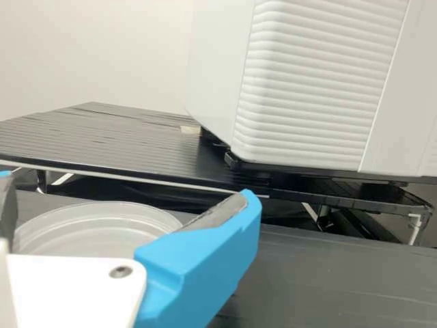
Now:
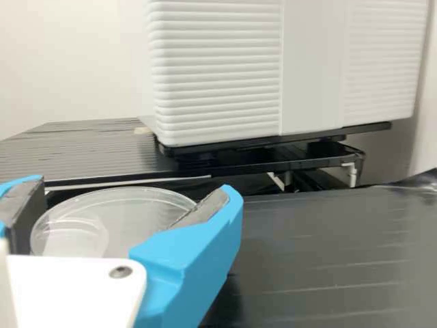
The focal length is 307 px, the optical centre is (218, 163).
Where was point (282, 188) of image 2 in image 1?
[314, 218]
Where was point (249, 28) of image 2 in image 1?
[358, 56]
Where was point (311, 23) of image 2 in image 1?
[420, 64]
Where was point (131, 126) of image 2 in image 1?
[178, 123]
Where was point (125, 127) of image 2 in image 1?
[172, 123]
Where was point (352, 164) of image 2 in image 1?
[419, 216]
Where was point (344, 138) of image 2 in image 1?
[406, 185]
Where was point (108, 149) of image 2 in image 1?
[159, 144]
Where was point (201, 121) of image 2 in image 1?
[283, 142]
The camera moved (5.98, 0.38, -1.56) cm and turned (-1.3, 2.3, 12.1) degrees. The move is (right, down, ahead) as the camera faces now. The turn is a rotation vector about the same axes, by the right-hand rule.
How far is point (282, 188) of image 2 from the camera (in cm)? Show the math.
In image 1: (314, 218)
Lens distortion: small
Corrected for the turn = (314, 218) rotated by (1.3, -2.3, -12.1) degrees = (309, 191)
Shift in x = 309 - 282 = 27 px
Pixels from centre = 309 - 218 = 91 px
Depth = (focal length × move right - pixels from centre × move ahead) / shift = (307 × 5.98 - 91 × (-1.56)) / 27 = (1835.86 - (-141.96)) / 27 = 1977.82 / 27 = 73.3 cm
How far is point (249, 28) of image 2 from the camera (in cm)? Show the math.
In image 1: (358, 56)
Lens distortion: small
Corrected for the turn = (358, 56) rotated by (1.3, -2.3, -12.1) degrees = (319, 24)
Shift in x = 319 - 249 = 70 px
Pixels from centre = 319 - 218 = 101 px
Depth = (focal length × move right - pixels from centre × move ahead) / shift = (307 × 5.98 - 101 × (-1.56)) / 70 = (1835.86 - (-157.56)) / 70 = 1993.42 / 70 = 28.5 cm
